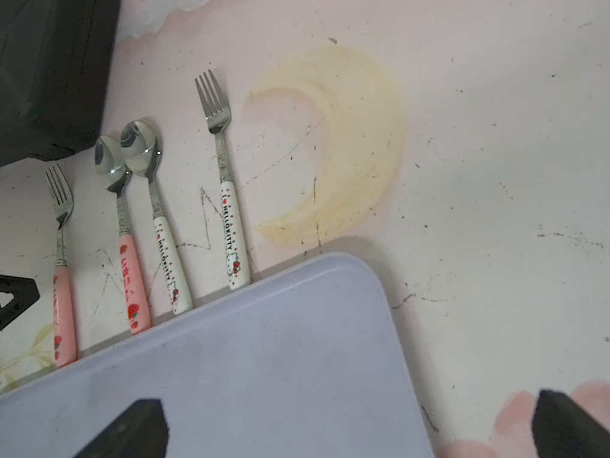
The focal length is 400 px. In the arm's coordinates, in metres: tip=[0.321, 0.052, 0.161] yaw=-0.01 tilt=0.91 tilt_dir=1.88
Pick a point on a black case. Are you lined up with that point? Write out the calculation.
Black case: pixel (8, 98)
Spot straight below the gripper: (444, 388)
Error right in the image ≈ -0.360 m
Error up in the image ≈ 0.214 m
Image right, in the arm's axes = (cos(yaw), sin(yaw)) = (cos(-0.01), sin(-0.01)) = (1.000, -0.010)
Image up, in the arm's axes = (-sin(yaw), cos(yaw)) = (0.010, 1.000)
Move = error right × image right + error up × image up = -0.360 × (1.000, -0.010) + 0.214 × (0.010, 1.000) = (-0.358, 0.218) m
Goal = tip + move = (0.321, 0.052) + (-0.358, 0.218) = (-0.037, 0.270) m
Length of the move = √((-0.358)² + 0.218²) = 0.419 m
Lined up (within 0.02 m)? 0.419 ≥ 0.02, so no
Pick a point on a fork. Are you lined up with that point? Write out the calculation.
Fork: pixel (216, 108)
Spot straight below the gripper: (444, 388)
Error right in the image ≈ -0.181 m
Error up in the image ≈ 0.203 m
Image right, in the arm's axes = (cos(yaw), sin(yaw)) = (cos(-0.01), sin(-0.01)) = (1.000, -0.010)
Image up, in the arm's axes = (-sin(yaw), cos(yaw)) = (0.010, 1.000)
Move = error right × image right + error up × image up = -0.181 × (1.000, -0.010) + 0.203 × (0.010, 1.000) = (-0.179, 0.205) m
Goal = tip + move = (0.321, 0.052) + (-0.179, 0.205) = (0.142, 0.257) m
Length of the move = √((-0.179)² + 0.205²) = 0.272 m
Lined up (within 0.02 m)? 0.272 ≥ 0.02, so no
